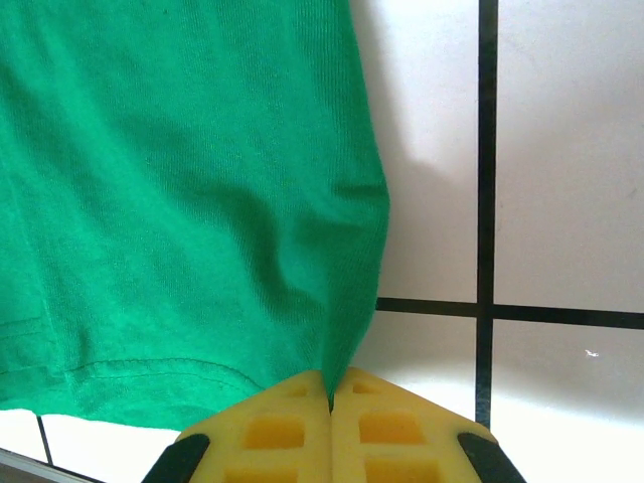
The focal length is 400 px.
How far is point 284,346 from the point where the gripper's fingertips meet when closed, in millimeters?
26

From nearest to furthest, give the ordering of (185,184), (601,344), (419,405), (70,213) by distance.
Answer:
(419,405)
(601,344)
(185,184)
(70,213)

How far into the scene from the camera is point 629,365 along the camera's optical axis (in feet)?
0.299

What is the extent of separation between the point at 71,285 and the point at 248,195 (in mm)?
86

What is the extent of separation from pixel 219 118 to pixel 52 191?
7.6 centimetres

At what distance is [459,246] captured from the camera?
0.099 m

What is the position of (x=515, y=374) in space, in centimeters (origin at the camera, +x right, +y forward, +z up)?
(5.0, 10.1, -3.3)

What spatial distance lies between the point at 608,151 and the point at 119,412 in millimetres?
179

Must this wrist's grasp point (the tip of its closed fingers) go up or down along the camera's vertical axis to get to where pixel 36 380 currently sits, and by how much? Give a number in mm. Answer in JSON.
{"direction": "down", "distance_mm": 25}

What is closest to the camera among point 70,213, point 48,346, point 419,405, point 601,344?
point 419,405

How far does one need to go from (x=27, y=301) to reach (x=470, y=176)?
17.8 centimetres

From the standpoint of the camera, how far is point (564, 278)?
0.092m

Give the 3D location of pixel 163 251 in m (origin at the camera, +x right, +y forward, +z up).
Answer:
(-0.051, 0.129, -0.002)

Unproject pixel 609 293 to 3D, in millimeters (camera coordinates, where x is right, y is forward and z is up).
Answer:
(65, 89, -11)

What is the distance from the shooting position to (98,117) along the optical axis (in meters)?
0.126

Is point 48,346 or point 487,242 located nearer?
point 487,242

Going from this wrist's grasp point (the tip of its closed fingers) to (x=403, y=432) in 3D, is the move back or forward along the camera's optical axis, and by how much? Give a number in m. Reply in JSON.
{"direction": "back", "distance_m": 0.022}

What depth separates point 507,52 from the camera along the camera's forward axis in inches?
3.38

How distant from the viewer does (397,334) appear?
11.1 centimetres

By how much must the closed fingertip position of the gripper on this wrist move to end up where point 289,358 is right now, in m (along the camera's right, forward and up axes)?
(-0.011, 0.022, 0.002)

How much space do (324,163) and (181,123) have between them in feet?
0.153

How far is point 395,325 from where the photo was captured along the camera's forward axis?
0.111 meters

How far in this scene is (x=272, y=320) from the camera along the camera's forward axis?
0.375 feet

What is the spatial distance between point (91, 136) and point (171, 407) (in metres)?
0.099

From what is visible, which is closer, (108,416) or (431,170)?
(431,170)

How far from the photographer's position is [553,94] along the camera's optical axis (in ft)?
0.277
